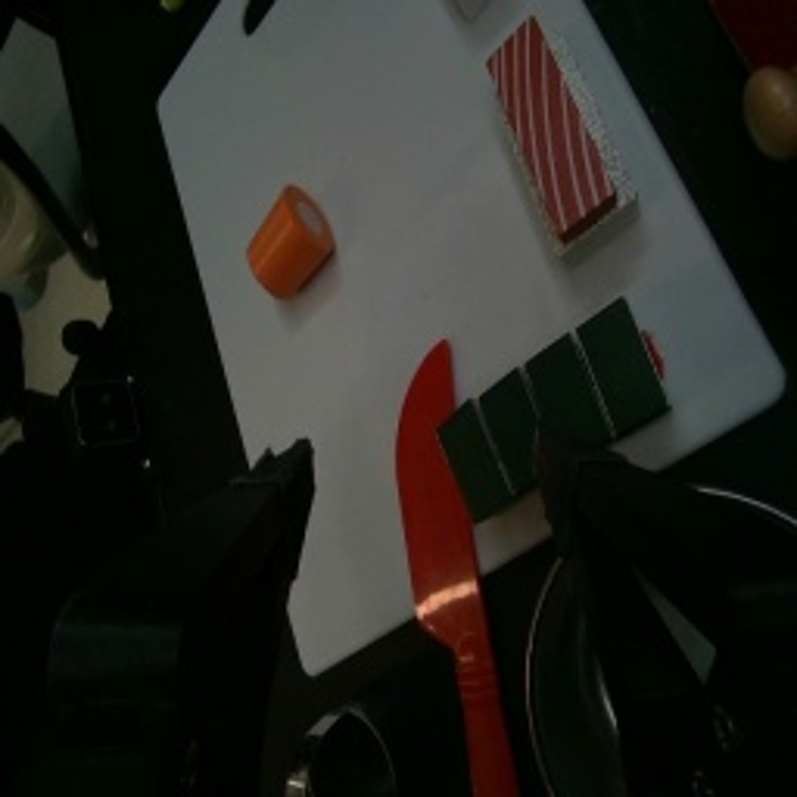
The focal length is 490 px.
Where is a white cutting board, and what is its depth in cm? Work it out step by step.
Position in the image: (384, 113)
Edges: (224, 362), (652, 133)
Apparent size = sqrt((652 - 224)^2 + (362 - 133)^2) = 485 px
Physical size ≈ 26.9 cm
Depth = focal length * physical size / apparent size = 490 * 26.9 / 485 = 27.2 cm
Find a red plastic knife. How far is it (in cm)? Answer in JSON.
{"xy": [443, 568], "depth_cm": 24.4}
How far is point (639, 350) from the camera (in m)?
0.175
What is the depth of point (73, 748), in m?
0.066
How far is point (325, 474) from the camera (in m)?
0.287
